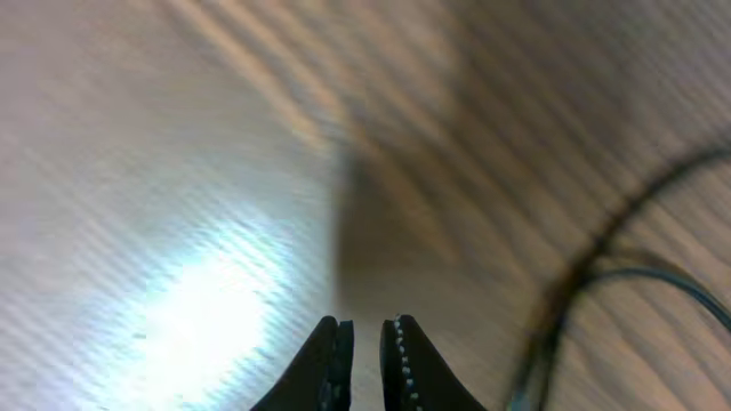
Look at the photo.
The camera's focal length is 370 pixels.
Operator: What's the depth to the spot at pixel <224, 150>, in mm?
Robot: 133 mm
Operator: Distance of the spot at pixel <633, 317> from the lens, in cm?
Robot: 14.7 cm
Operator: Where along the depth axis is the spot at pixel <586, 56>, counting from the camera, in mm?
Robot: 136 mm
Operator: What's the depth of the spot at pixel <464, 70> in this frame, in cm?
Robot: 13.5 cm
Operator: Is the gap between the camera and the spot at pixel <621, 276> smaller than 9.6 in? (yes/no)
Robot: yes
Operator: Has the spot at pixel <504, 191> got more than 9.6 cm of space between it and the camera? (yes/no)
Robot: yes
